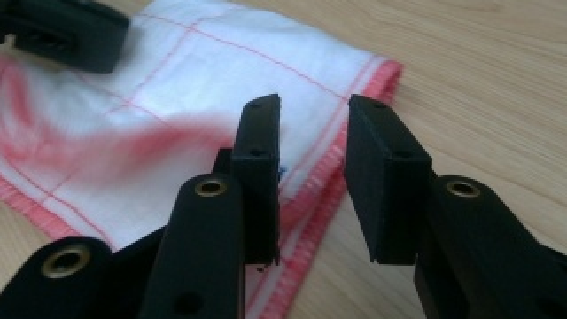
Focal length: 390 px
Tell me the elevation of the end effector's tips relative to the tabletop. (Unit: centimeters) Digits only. 5.0
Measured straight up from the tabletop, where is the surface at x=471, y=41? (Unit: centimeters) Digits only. 0.0
